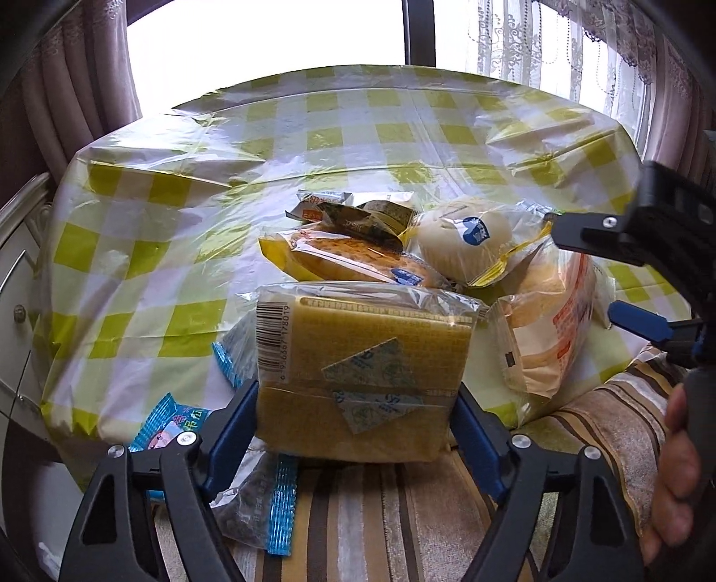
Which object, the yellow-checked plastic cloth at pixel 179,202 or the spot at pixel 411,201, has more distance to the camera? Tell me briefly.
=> The yellow-checked plastic cloth at pixel 179,202, it's more distant.
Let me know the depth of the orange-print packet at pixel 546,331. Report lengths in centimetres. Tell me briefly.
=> Roughly 10.5 centimetres from the viewpoint.
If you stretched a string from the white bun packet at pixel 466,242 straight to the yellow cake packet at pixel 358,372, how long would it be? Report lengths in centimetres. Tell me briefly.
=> Roughly 10.2 centimetres in a straight line.
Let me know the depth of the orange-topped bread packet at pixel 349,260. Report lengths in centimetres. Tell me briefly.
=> The camera is 15.8 centimetres from the orange-topped bread packet at pixel 349,260.
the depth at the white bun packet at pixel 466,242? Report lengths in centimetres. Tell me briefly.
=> About 14.7 centimetres from the camera.
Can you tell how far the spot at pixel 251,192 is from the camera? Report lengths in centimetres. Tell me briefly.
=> Close to 32.4 centimetres.
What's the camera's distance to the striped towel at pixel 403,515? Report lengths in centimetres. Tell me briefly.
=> 9.4 centimetres or so.
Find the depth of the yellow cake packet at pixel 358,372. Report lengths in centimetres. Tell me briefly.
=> About 9.5 centimetres from the camera.
